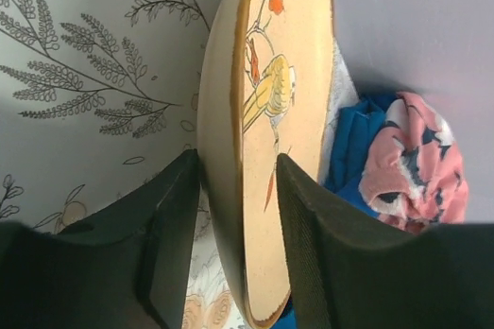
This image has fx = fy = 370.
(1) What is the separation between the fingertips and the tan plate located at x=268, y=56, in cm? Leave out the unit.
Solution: 6.3
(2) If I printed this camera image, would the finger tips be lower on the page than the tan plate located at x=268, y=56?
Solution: yes
